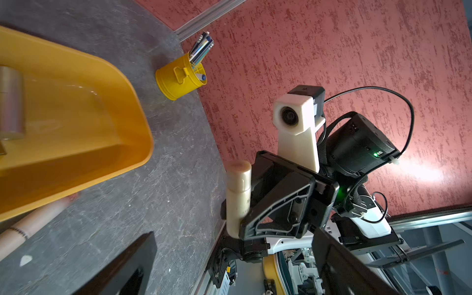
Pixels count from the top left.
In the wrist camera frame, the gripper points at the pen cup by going up.
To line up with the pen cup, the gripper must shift left.
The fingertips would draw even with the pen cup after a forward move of 41.9 cm.
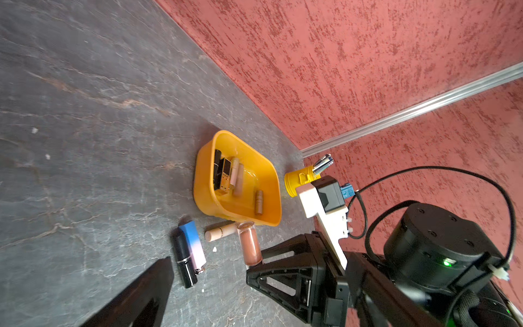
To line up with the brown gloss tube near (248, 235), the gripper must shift left.
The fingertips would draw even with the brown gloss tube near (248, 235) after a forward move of 9.6 cm.
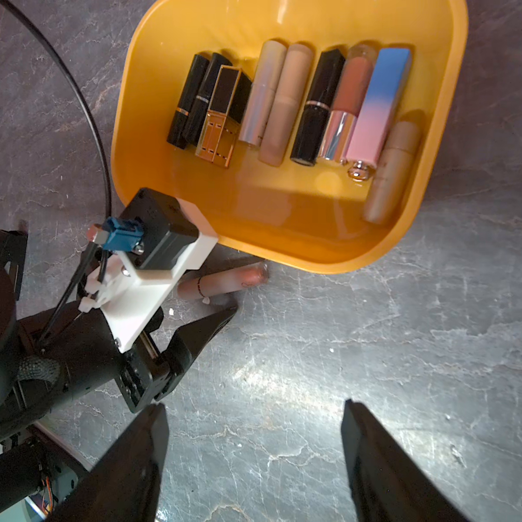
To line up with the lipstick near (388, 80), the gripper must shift right.
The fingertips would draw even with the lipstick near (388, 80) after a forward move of 16.0 cm.
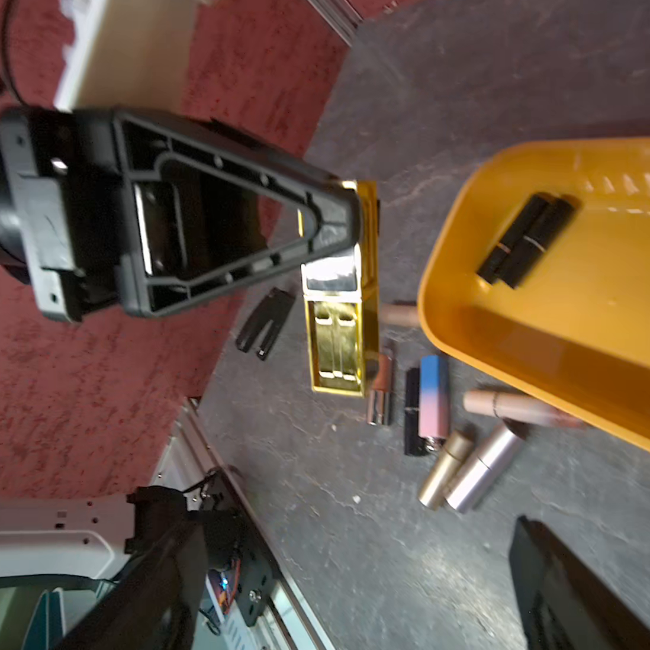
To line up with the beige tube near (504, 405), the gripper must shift right.
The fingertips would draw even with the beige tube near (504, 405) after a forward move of 19.1 cm.
